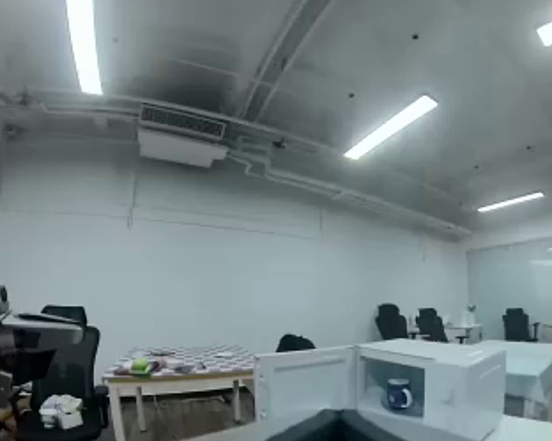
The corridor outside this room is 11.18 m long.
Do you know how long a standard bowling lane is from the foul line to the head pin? A standard bowling lane is 60 feet, or about 18.3 metres, from the foul line to the head pin.
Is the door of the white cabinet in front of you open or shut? Open
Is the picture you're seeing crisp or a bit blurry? A bit blurry
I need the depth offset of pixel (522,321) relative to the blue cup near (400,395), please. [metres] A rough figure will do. 2.9 meters
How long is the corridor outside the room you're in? The corridor outside is 11.18 m long.
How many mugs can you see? One
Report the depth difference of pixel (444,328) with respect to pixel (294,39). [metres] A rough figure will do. 1.1 meters
